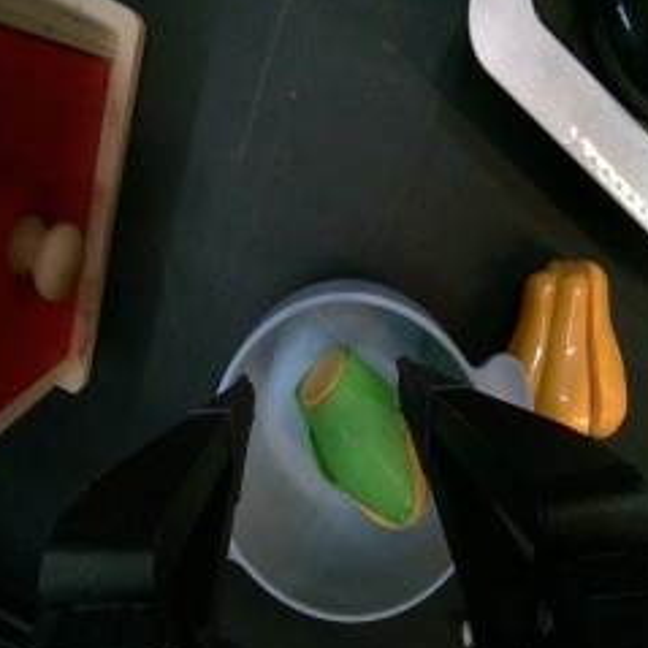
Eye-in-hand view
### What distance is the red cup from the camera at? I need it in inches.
Not in this picture

### Is distance camera to the yellow squash smaller than 10 in?
Yes

